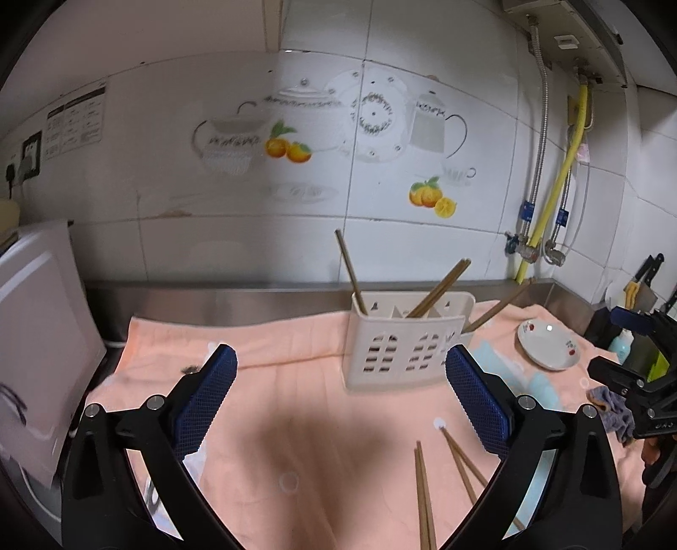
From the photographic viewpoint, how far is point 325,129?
32.2 centimetres

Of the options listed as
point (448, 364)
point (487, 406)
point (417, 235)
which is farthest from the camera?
point (417, 235)

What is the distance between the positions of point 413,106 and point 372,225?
0.668 feet

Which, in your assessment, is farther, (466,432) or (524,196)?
(524,196)

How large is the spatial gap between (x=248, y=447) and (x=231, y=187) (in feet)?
1.123

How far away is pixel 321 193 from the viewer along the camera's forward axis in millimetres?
363

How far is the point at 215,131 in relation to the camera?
0.941ft

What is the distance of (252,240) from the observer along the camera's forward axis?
0.370 metres

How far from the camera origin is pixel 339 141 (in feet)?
1.098

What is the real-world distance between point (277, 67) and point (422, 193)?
0.295 metres

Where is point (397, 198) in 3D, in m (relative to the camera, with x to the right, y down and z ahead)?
(0.088, -0.118, 0.392)

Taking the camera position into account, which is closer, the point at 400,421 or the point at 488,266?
the point at 400,421

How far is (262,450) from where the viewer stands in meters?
0.248

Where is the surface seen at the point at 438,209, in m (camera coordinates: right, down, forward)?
(0.166, -0.110, 0.416)

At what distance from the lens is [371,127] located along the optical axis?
1.095 feet

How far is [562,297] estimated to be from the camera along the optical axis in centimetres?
54.1

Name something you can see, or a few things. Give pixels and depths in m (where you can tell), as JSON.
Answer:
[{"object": "white appliance", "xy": [34, 330]}, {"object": "cream plastic utensil caddy", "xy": [406, 351], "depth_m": 0.328}, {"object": "grey cloth", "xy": [612, 408]}, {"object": "small white dish", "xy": [548, 345], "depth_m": 0.460}]

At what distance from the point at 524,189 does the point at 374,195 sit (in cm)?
35.4
